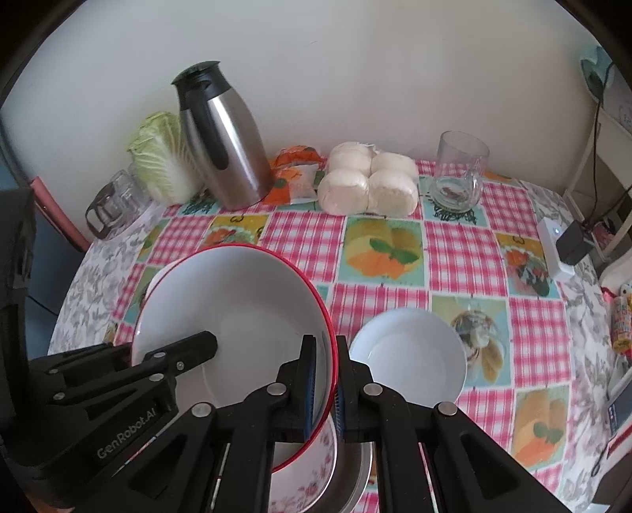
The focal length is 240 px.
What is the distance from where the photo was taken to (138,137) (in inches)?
11.63

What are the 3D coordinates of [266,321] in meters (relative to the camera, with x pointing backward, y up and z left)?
(-0.149, -0.027, 0.034)

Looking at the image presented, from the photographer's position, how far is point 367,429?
0.064 m

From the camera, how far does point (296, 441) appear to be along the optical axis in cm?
6.5

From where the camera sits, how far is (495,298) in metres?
0.264

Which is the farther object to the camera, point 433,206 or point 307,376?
point 433,206

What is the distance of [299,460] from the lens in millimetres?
188

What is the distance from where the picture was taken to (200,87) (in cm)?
21.6

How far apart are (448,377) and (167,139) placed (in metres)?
0.552

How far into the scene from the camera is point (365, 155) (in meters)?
0.344

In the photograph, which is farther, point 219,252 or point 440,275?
point 440,275

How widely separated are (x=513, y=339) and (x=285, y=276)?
30.1cm

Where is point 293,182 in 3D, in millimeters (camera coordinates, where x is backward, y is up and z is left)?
(-372, 156, 44)

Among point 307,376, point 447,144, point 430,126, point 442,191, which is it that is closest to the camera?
point 307,376

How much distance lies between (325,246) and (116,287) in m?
0.442

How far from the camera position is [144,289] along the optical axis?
35.9 centimetres

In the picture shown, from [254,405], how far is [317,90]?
0.504 metres
